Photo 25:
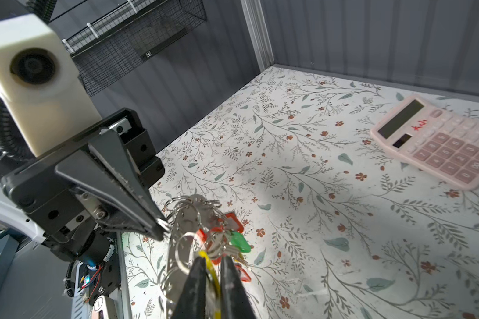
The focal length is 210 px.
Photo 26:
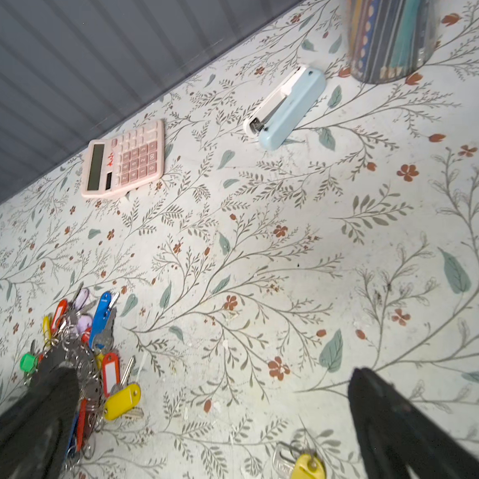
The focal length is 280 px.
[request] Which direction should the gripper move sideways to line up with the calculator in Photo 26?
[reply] Left.
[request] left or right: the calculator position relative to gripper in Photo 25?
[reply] Right.
